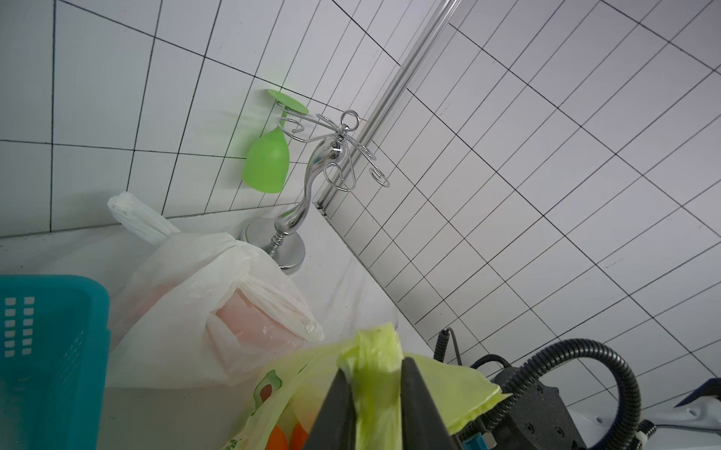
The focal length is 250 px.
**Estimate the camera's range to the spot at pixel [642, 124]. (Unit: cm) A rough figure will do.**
Roughly 48 centimeters

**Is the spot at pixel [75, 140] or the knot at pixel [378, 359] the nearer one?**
The knot at pixel [378, 359]

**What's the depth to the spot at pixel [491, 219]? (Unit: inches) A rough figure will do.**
Roughly 25 inches

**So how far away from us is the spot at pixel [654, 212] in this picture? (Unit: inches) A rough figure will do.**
Roughly 19 inches

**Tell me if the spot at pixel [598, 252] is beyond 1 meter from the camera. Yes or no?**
No

